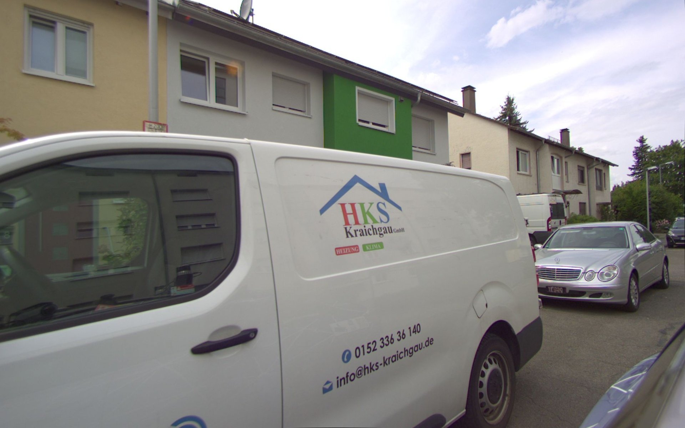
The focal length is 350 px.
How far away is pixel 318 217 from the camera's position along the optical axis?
195 cm

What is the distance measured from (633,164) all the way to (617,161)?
93.3 ft

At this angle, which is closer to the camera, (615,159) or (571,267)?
(571,267)

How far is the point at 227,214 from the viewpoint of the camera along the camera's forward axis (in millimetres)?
1411

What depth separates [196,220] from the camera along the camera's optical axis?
1341 mm

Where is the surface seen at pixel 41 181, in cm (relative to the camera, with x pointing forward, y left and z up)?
(107, 90, 8)

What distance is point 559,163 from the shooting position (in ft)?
75.5

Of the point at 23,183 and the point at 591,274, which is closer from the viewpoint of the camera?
the point at 23,183

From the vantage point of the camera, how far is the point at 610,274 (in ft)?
19.0

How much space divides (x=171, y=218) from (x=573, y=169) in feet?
99.3

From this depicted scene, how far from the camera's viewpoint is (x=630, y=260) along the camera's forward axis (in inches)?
223

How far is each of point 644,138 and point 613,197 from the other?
97.3 ft

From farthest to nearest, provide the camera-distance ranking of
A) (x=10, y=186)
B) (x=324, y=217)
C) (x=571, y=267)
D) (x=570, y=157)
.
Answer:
(x=570, y=157), (x=571, y=267), (x=324, y=217), (x=10, y=186)

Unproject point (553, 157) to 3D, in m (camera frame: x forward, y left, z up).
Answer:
(21.44, -13.07, 3.07)

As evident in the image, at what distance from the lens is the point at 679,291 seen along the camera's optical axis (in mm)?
6937

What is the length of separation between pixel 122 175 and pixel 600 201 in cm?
3456

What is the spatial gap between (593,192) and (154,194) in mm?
34331

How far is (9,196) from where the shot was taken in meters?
1.04

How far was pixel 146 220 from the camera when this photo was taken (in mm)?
1270

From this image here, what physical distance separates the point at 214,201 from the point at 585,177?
3322cm

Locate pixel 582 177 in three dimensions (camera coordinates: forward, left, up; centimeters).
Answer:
(2673, -1842, 235)

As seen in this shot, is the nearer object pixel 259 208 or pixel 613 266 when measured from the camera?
pixel 259 208

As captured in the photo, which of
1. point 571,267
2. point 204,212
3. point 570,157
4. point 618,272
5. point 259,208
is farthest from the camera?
point 570,157
